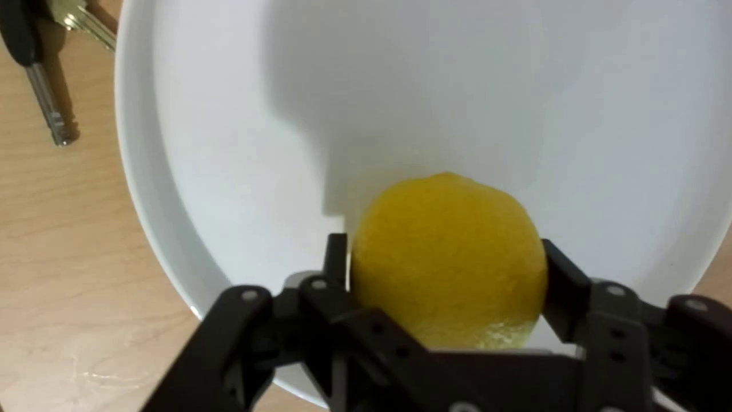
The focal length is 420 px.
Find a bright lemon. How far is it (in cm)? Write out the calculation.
Location: (449, 269)
Endpoints: (351, 259), (546, 263)
Apparent size = √((546 − 351)² + (263 − 259)²) = 195 px
True size ≈ 6.5 cm
Distance from the camera = focal length × true size / apparent size = 420 × 6.5 / 195 = 14.0 cm
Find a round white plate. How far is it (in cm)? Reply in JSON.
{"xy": [212, 138], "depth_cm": 16.3}
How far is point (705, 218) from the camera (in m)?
0.196
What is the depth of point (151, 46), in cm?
14.7
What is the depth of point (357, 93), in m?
0.171
